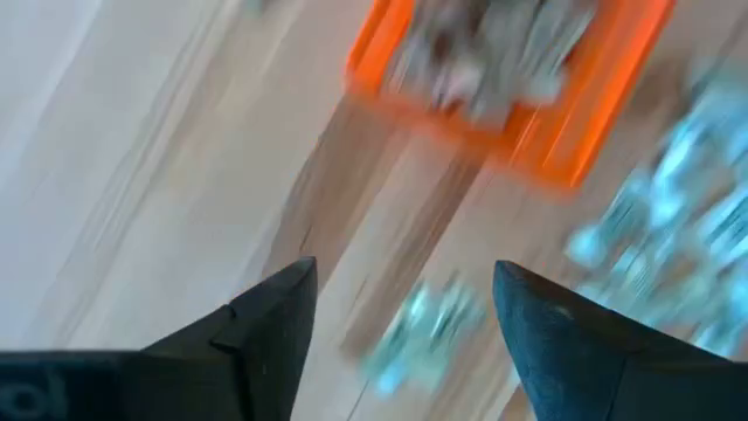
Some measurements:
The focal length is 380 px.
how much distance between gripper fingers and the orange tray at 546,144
12.6cm
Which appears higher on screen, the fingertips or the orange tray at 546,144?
the orange tray at 546,144
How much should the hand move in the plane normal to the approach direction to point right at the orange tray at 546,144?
7.7cm right / 2.3cm up
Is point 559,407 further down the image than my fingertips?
yes
